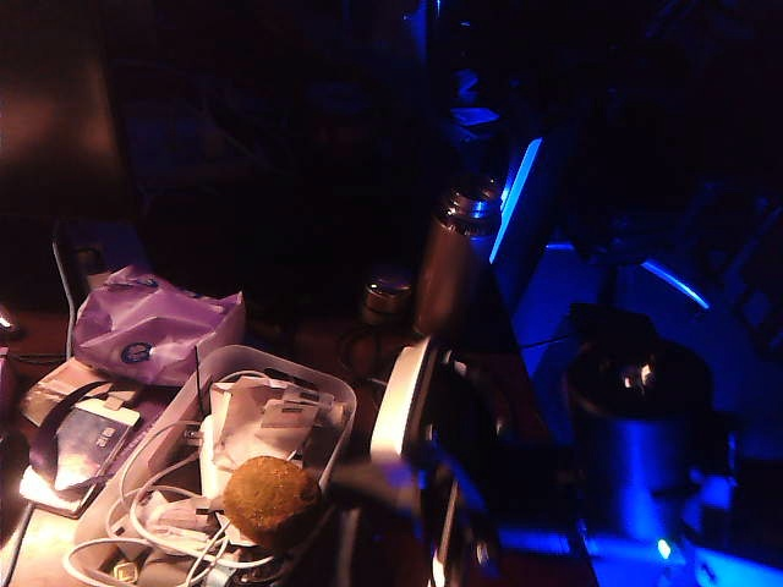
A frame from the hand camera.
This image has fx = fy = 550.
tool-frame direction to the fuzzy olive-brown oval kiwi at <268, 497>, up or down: down
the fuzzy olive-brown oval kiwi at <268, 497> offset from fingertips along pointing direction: 0.211 m
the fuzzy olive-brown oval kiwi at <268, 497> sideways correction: 0.088 m left
